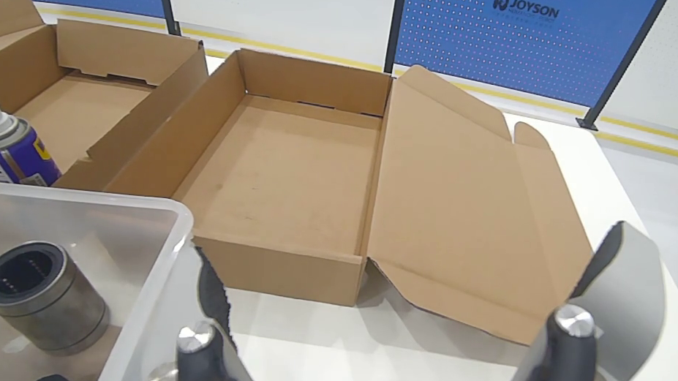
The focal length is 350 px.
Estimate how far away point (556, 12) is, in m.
2.005
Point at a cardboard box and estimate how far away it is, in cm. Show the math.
Pixel: (306, 170)
Edges: (147, 142), (582, 226)
Apparent size = sqrt((582 - 147)**2 + (226 - 142)**2) = 443 px
Real size ~ 48.2 cm
Distance = focal length * real size / apparent size = 350 * 48.2 / 443 = 38.1 cm
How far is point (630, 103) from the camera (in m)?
2.324
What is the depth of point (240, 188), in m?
0.381
